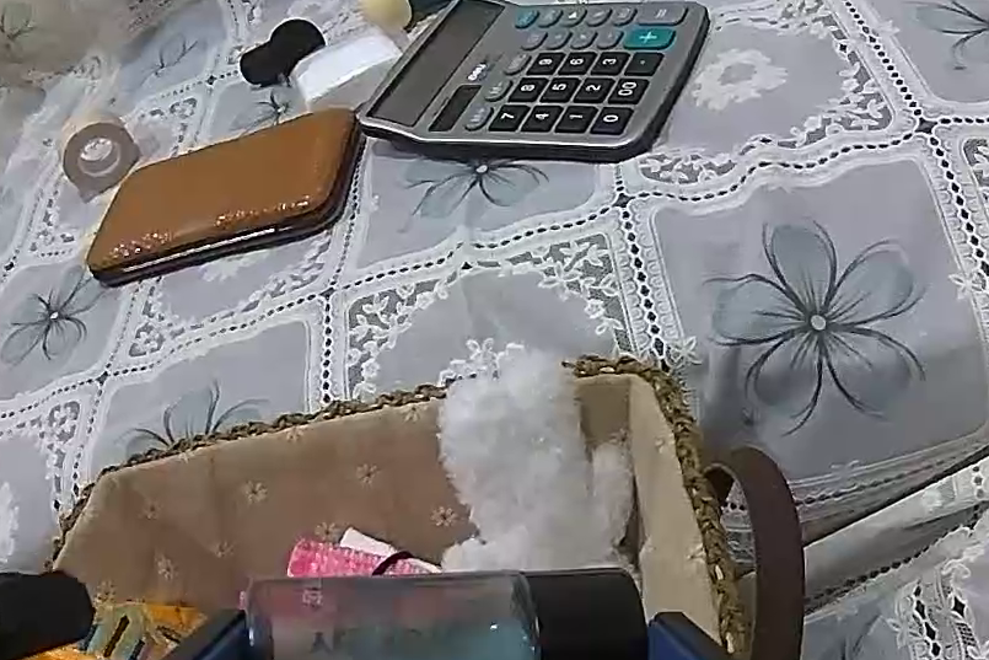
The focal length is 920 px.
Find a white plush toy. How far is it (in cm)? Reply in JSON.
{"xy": [551, 506], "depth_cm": 29.2}
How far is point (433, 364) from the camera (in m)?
0.332
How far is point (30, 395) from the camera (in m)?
0.429
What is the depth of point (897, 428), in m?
0.274
